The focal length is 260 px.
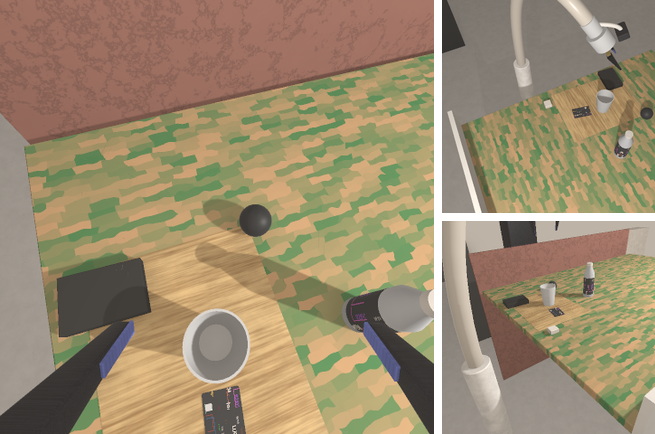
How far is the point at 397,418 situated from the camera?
0.36 m

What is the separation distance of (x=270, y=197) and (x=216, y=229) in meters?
0.12

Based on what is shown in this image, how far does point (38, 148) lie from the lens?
544mm

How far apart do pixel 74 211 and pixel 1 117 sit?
5.544 feet

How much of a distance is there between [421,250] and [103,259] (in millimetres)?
572

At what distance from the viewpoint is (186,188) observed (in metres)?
0.51

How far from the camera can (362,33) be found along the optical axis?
626mm

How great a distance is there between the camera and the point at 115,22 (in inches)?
17.71

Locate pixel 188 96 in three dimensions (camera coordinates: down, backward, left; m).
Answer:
(-0.282, -0.626, 0.064)

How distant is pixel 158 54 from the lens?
51.8cm

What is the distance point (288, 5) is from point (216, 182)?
0.38 metres

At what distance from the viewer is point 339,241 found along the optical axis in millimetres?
473

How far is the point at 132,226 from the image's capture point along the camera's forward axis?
481 mm

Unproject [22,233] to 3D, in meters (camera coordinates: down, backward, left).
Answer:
(0.083, -1.409, 0.959)

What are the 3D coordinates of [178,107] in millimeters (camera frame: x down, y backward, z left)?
(-263, -645, 89)

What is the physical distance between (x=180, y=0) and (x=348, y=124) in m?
0.42

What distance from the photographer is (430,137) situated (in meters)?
0.58
